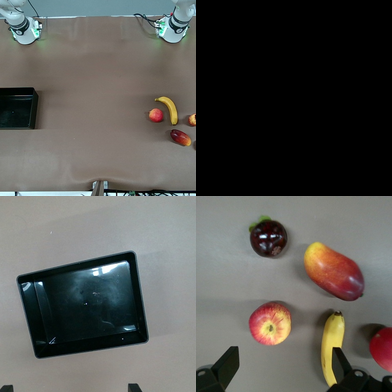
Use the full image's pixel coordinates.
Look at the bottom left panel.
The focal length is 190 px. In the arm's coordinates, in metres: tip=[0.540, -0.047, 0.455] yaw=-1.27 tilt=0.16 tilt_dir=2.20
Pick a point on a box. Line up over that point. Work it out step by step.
Box: pixel (30, 316)
Going straight down, the gripper lands at: (101, 311)
Error right in the picture: about -0.199 m
Error up in the picture: about -0.004 m
Picture right, in the arm's axes = (cos(yaw), sin(yaw)) = (cos(-1.27), sin(-1.27)) = (0.296, -0.955)
Picture up, in the arm's axes = (-sin(yaw), cos(yaw)) = (0.955, 0.296)
Move = error right * picture right + error up * picture up = -0.199 * (0.296, -0.955) + (-0.004) * (0.955, 0.296) = (-0.063, 0.189) m
Target = tip + move = (0.540, -0.047) + (-0.063, 0.189) = (0.477, 0.142) m
Distance to move = sqrt((-0.063)^2 + 0.189^2) = 0.199 m
Lined up already (within 0.02 m)? 0.199 >= 0.02, so no
